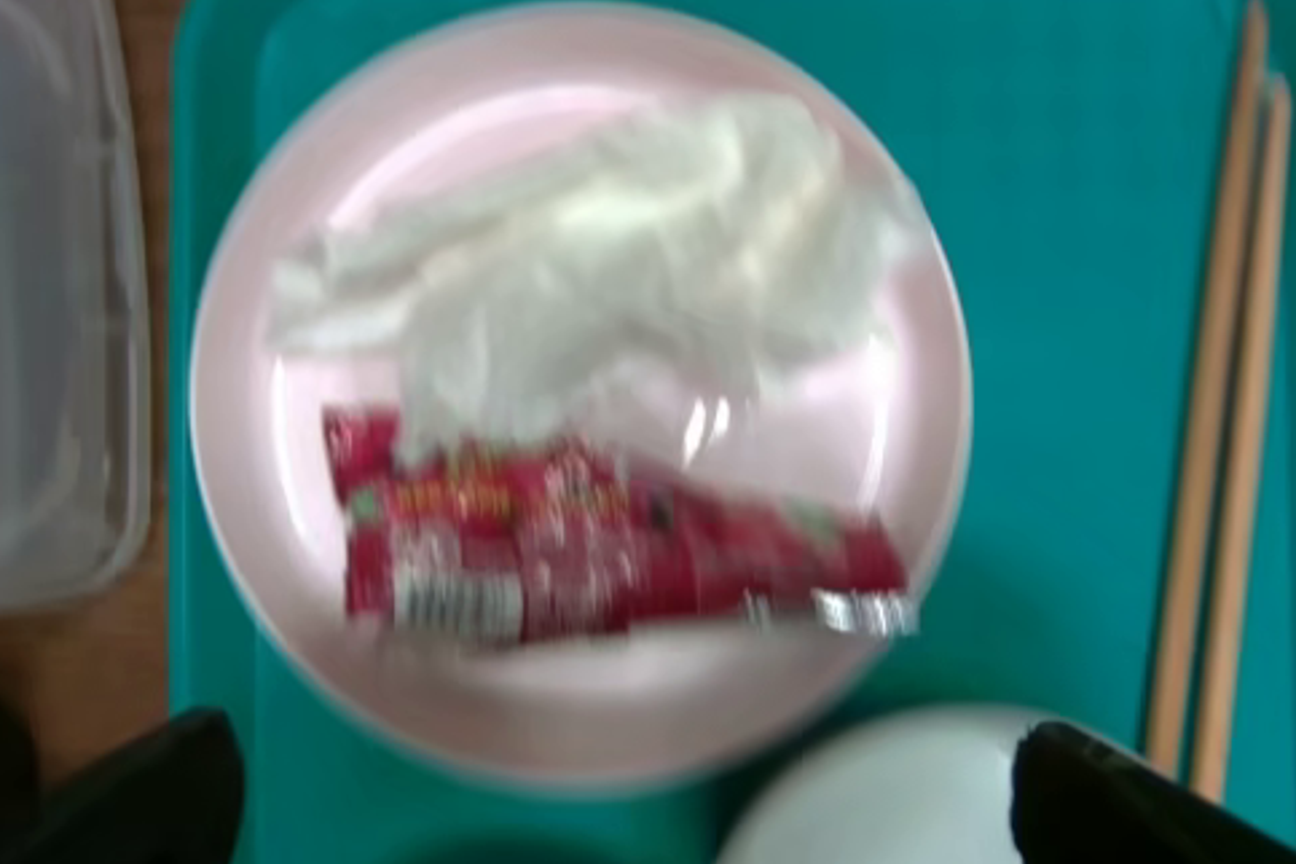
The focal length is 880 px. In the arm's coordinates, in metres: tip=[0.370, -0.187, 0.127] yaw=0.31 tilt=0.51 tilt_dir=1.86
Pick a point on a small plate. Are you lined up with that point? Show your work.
Small plate: pixel (626, 712)
Where the gripper would land: (622, 617)
Gap right in the picture: about 0.001 m
Gap up in the picture: about -0.026 m
Picture right, in the arm's axes = (cos(yaw), sin(yaw)) = (cos(0.31), sin(0.31)) = (0.952, 0.305)
Picture up, in the arm's axes = (-sin(yaw), cos(yaw)) = (-0.305, 0.952)
Move = gap right * picture right + gap up * picture up = 0.001 * (0.952, 0.305) + (-0.026) * (-0.305, 0.952) = (0.009, -0.024) m
New position = tip + move = (0.370, -0.187) + (0.009, -0.024) = (0.379, -0.211) m
Length of the move = sqrt(0.009^2 + (-0.024)^2) = 0.026 m
Lined up (within 0.02 m)? 0.026 >= 0.02, so no
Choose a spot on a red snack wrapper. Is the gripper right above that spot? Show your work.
Red snack wrapper: pixel (543, 543)
Where the gripper would land: (622, 617)
Gap right in the picture: about -0.019 m
Gap up in the picture: about 0.017 m
Picture right, in the arm's axes = (cos(yaw), sin(yaw)) = (cos(0.31), sin(0.31)) = (0.952, 0.305)
Picture up, in the arm's axes = (-sin(yaw), cos(yaw)) = (-0.305, 0.952)
Move = gap right * picture right + gap up * picture up = -0.019 * (0.952, 0.305) + 0.017 * (-0.305, 0.952) = (-0.023, 0.010) m
New position = tip + move = (0.370, -0.187) + (-0.023, 0.010) = (0.347, -0.177) m
Length of the move = sqrt((-0.023)^2 + 0.010^2) = 0.025 m
Lined up (within 0.02 m)? 0.025 >= 0.02, so no
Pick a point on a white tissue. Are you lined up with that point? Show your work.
White tissue: pixel (680, 245)
Where the gripper would land: (622, 617)
Gap right in the picture: about 0.014 m
Gap up in the picture: about 0.093 m
Picture right, in the arm's axes = (cos(yaw), sin(yaw)) = (cos(0.31), sin(0.31)) = (0.952, 0.305)
Picture up, in the arm's axes = (-sin(yaw), cos(yaw)) = (-0.305, 0.952)
Move = gap right * picture right + gap up * picture up = 0.014 * (0.952, 0.305) + 0.093 * (-0.305, 0.952) = (-0.015, 0.093) m
New position = tip + move = (0.370, -0.187) + (-0.015, 0.093) = (0.355, -0.094) m
Length of the move = sqrt((-0.015)^2 + 0.093^2) = 0.094 m
Lined up (within 0.02 m)? 0.094 >= 0.02, so no
